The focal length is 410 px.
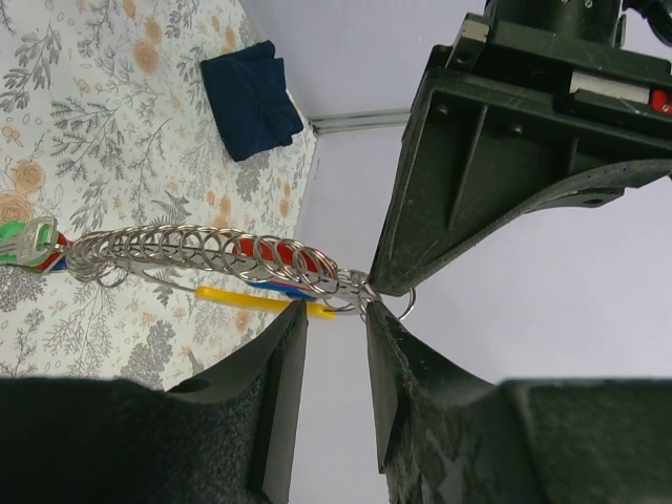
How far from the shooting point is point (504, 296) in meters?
0.742

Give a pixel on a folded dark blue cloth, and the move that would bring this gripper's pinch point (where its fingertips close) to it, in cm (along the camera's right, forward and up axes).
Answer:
(251, 95), offset (-14.5, 52.5, 28.5)

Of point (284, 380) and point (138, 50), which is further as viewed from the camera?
point (138, 50)

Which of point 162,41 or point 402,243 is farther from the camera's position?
point 162,41

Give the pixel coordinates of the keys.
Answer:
(263,302)

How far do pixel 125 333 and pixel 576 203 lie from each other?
501mm

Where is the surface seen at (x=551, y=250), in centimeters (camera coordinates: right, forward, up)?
(38.9, 74.9, 1.2)

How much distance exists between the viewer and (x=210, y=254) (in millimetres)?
165

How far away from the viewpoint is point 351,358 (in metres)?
0.785

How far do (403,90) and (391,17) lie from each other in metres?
0.180

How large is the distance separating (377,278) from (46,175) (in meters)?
0.404

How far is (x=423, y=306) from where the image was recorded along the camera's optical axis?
782mm

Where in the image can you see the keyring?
(210, 254)

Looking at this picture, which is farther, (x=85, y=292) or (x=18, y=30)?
(x=85, y=292)

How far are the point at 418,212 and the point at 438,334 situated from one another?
2.064ft

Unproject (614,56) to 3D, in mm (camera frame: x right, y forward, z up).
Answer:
(99, 146, 72)

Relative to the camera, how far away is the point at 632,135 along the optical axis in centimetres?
15.2

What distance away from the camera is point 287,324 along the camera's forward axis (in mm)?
115

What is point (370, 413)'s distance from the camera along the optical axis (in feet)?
2.406

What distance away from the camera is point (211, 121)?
64.0 centimetres
